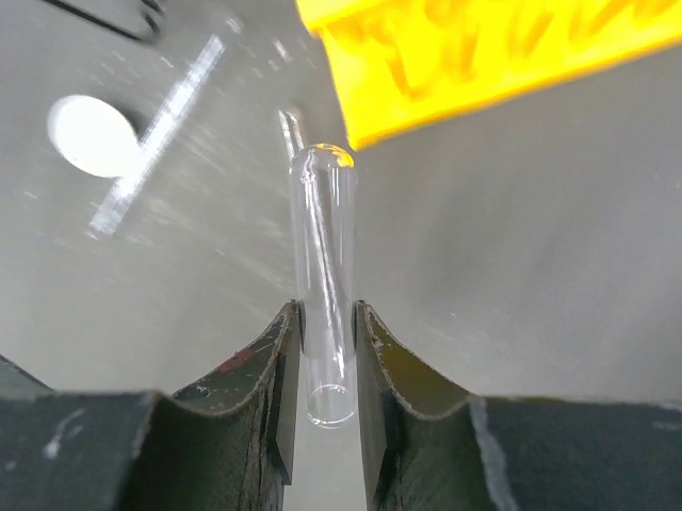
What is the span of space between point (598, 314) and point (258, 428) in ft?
0.826

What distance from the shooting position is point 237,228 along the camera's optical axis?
0.288 meters

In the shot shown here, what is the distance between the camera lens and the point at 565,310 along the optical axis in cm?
25.6

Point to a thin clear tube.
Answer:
(325, 213)

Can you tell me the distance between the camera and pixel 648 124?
23.6 centimetres

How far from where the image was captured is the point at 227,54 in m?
0.274

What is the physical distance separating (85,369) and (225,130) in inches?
8.59

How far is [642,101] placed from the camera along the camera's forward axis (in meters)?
0.235

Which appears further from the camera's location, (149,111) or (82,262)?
(82,262)

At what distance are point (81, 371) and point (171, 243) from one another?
13.3 centimetres

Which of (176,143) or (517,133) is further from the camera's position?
(176,143)

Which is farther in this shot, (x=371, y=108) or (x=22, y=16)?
(x=22, y=16)

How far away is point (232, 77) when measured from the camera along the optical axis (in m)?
0.276

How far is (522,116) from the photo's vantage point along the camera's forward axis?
24.7 centimetres

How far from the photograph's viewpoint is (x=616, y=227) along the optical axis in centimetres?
24.5

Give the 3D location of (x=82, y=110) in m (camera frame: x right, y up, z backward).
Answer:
(-0.171, 0.099, -0.273)

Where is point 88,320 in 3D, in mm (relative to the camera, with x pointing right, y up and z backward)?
(-195, -48, -319)

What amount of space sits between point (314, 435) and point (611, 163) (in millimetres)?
260
